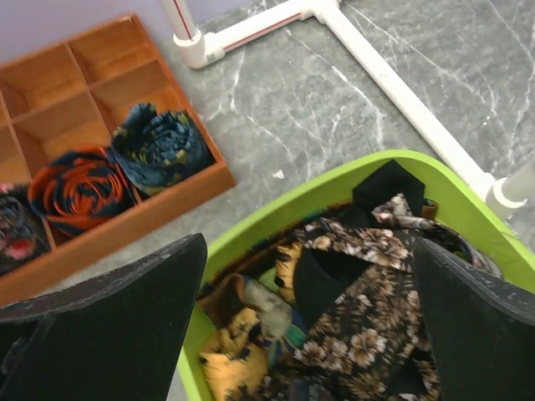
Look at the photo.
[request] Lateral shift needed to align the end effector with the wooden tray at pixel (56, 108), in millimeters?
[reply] I'd say 292 mm to the left.
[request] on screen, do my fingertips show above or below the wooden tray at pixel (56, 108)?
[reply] In the image, the fingertips are below the wooden tray at pixel (56, 108).
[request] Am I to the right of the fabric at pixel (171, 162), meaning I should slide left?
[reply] Yes.
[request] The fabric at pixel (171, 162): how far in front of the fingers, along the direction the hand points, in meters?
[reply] Still 0.152 m.
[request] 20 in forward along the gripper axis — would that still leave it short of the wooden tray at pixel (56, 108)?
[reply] No.
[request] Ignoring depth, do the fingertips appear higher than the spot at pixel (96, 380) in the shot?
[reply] Yes.
